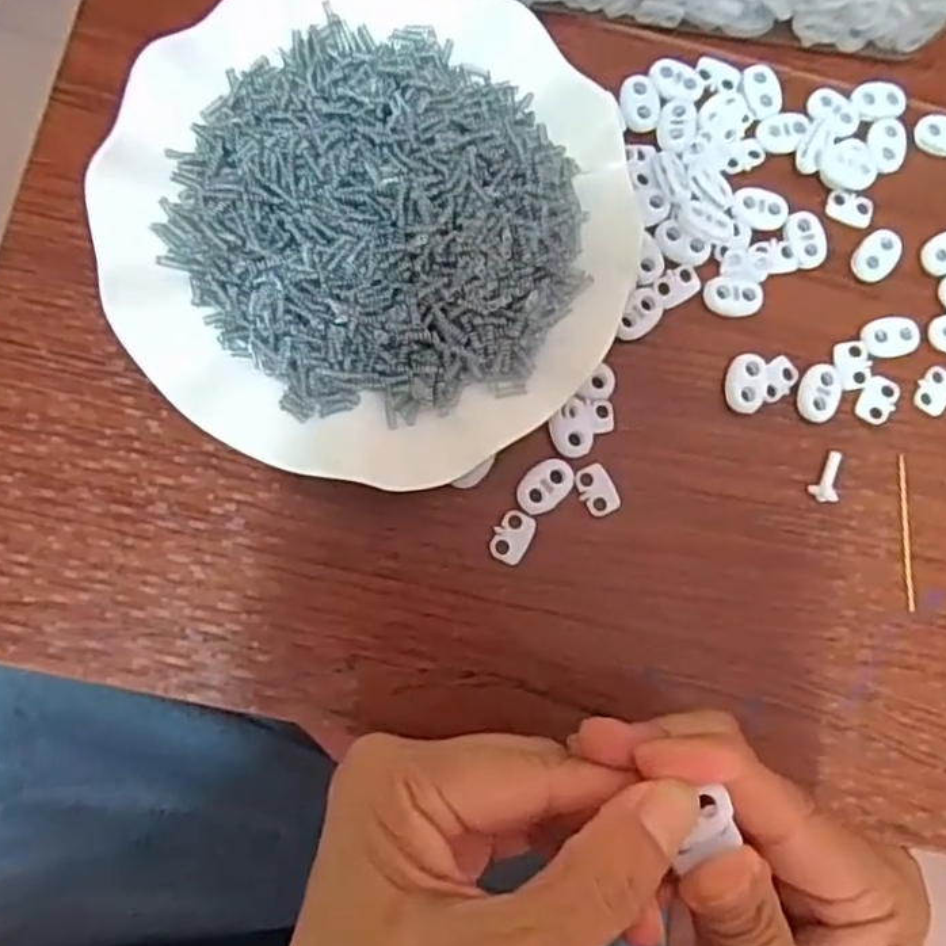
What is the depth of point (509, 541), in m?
0.297
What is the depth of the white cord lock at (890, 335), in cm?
32.2
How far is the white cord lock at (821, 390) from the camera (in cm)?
31.8
